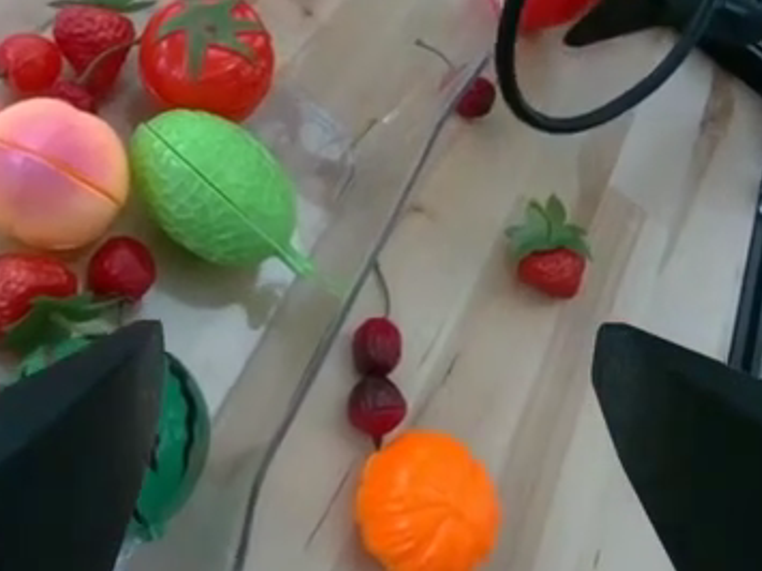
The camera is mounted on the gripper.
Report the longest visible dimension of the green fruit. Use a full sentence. Taking its longest dimension, the green fruit measures about 3.1 inches.
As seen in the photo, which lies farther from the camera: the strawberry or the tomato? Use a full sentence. Given the strawberry and the tomato, the farther one from the lens is the strawberry.
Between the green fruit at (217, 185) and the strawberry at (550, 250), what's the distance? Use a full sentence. The strawberry lies at a distance from the green fruit of about 6.4 inches.
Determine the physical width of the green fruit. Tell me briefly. The width of the green fruit is 1.9 inches.
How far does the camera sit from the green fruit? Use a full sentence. The green fruit appears at a camera distance of 9.6 inches.
